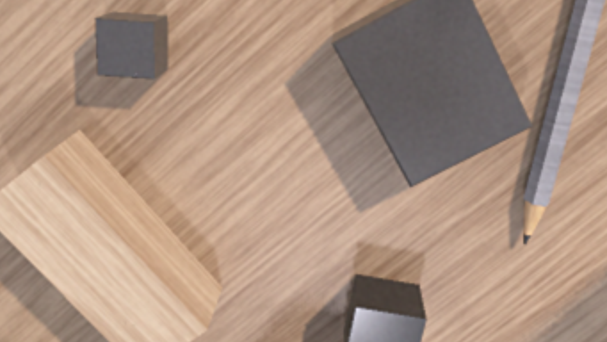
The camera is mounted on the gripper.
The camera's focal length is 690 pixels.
What's the depth of the pencil at (579, 41) in this frame in cm? Digits only. -> 22.1
How much distance separates the camera from the block at (107, 252) in cm? Digits only. -> 23.4
Quick check: how far is the pencil at (579, 41) from the cube at (383, 326) in cm? Digits only. -> 11.9
How far is it from the spot at pixel (422, 239) over to the block at (107, 252) in cm? Digits only. -> 11.3
The spot at pixel (246, 18) or the spot at pixel (73, 317): which one is nearer the camera? -> spot at pixel (246, 18)
If I drew a straight line from the spot at pixel (32, 31) to the spot at pixel (604, 82), how long would it be in cm? Digits only. -> 19.9
